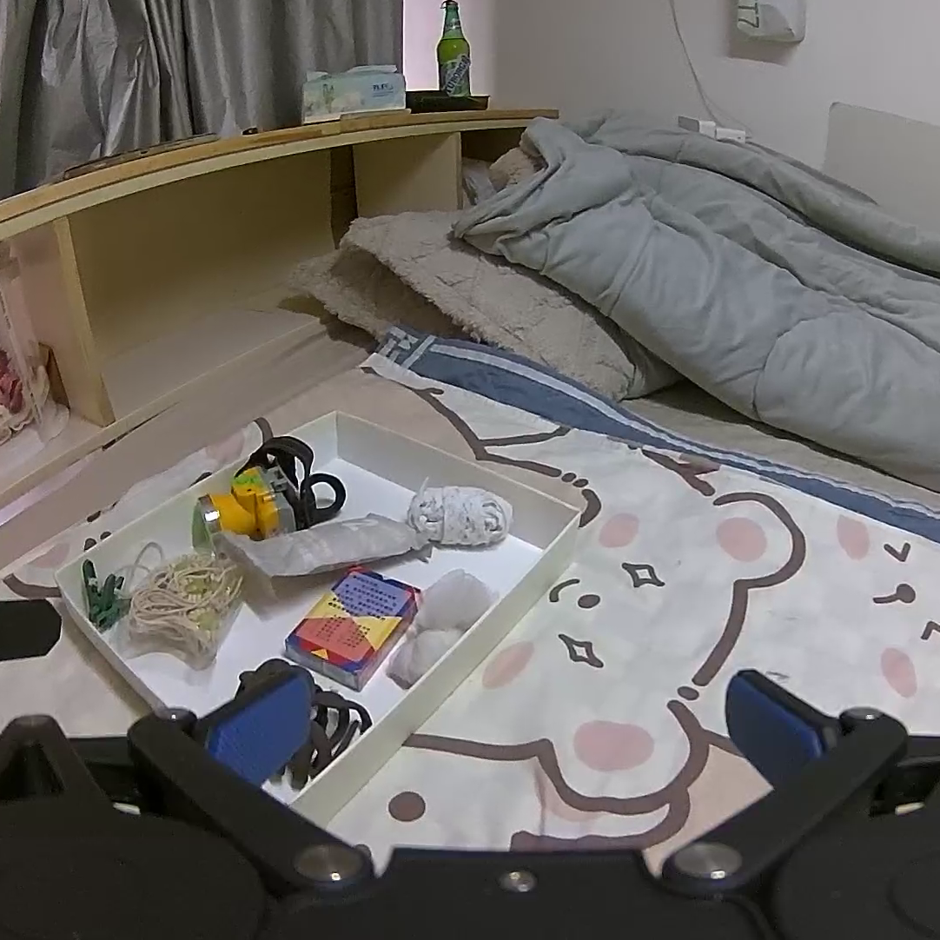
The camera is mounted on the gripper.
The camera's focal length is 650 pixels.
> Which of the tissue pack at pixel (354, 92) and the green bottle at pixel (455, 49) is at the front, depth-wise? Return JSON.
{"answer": "tissue pack"}
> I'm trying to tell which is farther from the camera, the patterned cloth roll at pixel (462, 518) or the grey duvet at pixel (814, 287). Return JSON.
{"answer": "grey duvet"}
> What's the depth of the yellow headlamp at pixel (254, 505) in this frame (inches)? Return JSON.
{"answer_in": 18.9}
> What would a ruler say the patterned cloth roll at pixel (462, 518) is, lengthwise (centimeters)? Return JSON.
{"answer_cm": 8.6}
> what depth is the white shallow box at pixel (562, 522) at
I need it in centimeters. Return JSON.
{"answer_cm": 51.1}
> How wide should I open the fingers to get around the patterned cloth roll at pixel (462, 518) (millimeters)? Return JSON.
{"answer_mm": 49}
